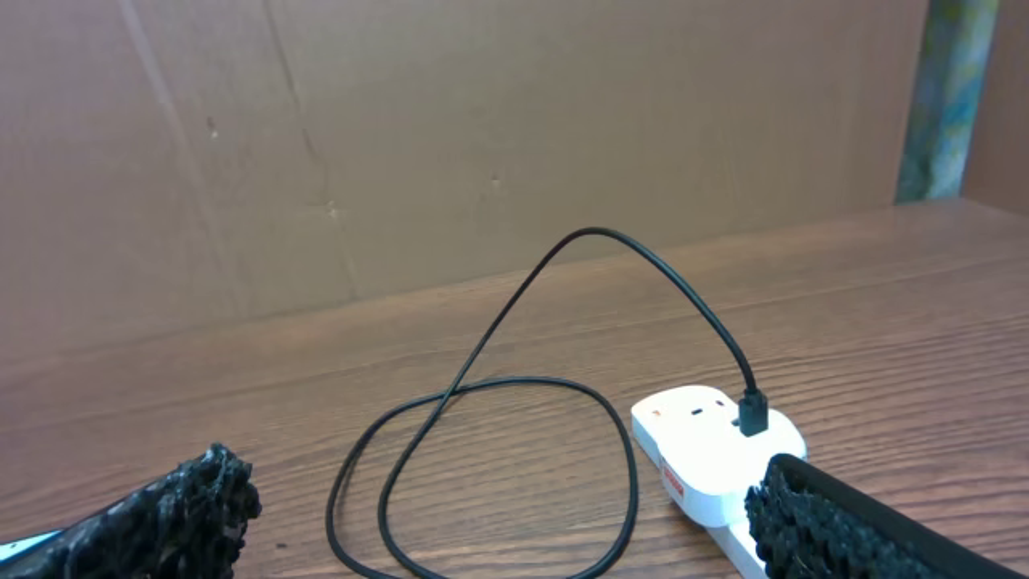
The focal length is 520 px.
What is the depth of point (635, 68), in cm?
55.7
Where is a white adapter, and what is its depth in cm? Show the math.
Location: (709, 459)
Edge pixels: (681, 507), (782, 414)
Apparent size = sqrt((782 - 681)^2 + (507 - 414)^2) = 137 px
Physical size: about 7.1 cm
Distance = focal length * physical size / apparent size = 520 * 7.1 / 137 = 26.9 cm
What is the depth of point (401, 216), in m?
0.610
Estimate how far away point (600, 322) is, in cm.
50.4
